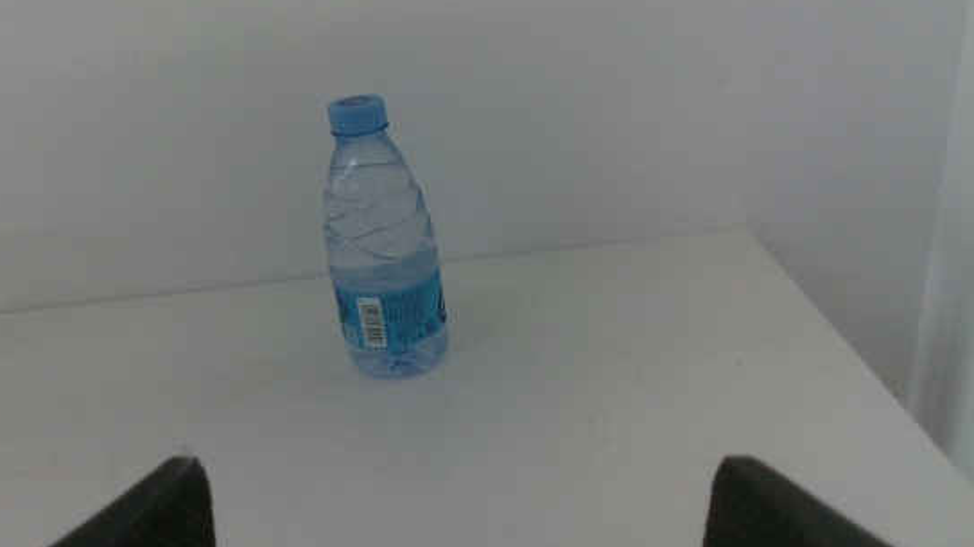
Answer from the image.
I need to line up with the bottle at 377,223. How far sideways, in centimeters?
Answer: 2.9 cm to the left
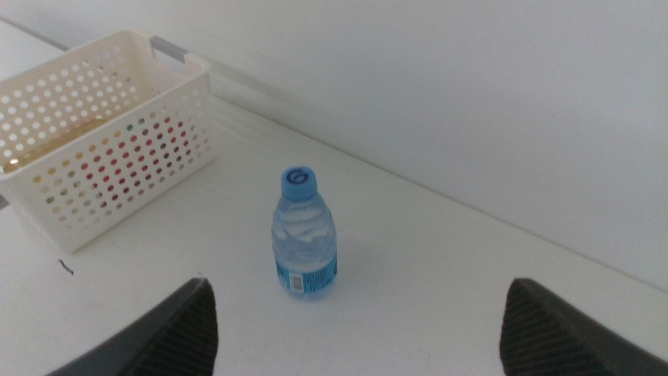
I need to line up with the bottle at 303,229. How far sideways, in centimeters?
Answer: 3.6 cm to the left
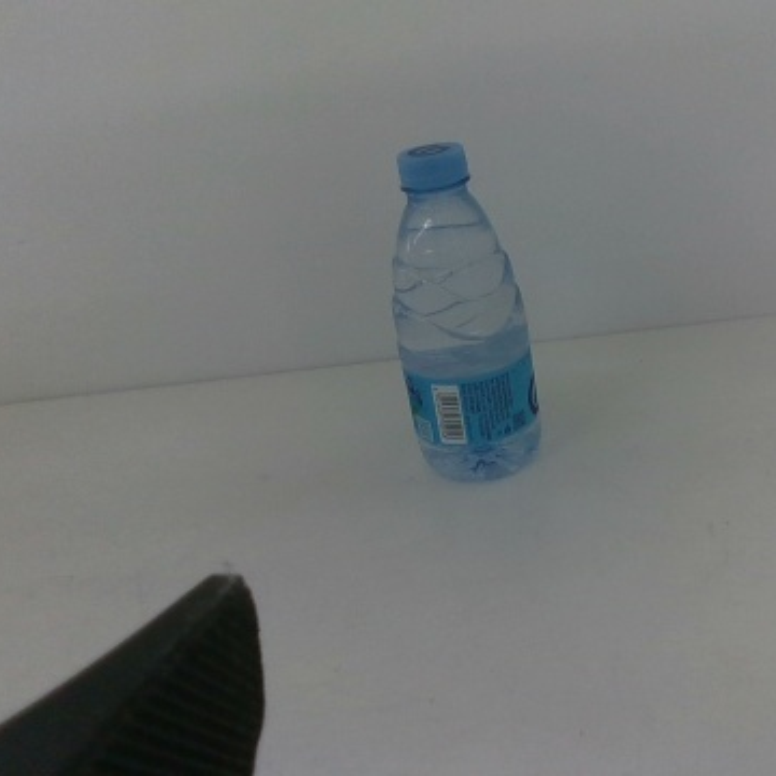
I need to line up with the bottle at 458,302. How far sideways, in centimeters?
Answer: 2.9 cm to the left
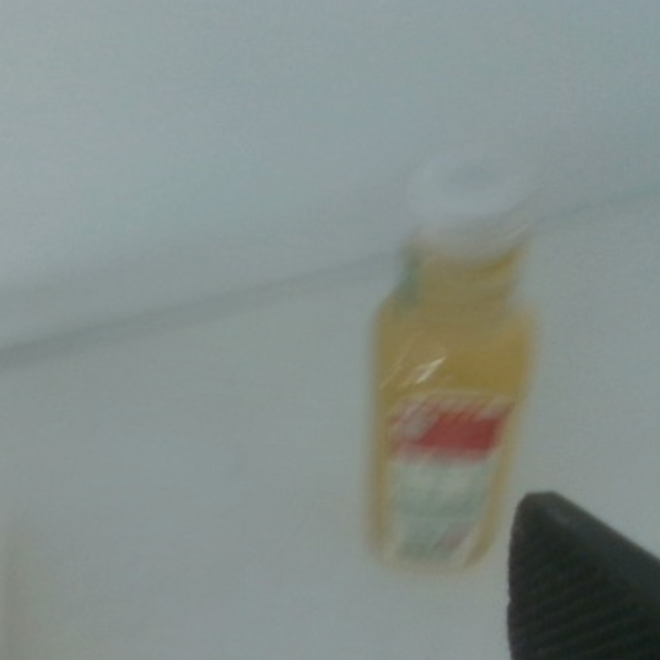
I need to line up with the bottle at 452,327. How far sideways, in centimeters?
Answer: 8.5 cm to the right
